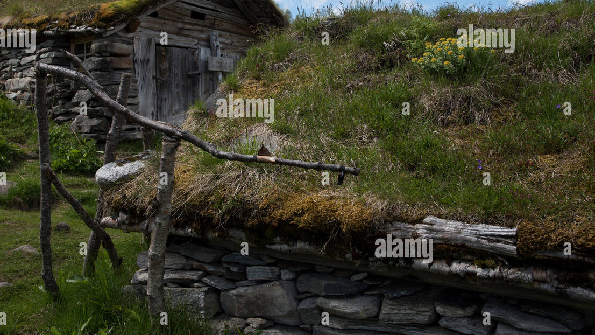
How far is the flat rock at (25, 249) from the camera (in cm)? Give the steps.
Edges: (13, 248), (37, 252)
True size ≈ 31.4 cm
Apparent size = √((37 - 13)² + (252 - 248)²) = 24 px
Focal length ≈ 440 px
Depth = focal length · true size / apparent size = 440 · 31.4 / 24 = 575.7 cm
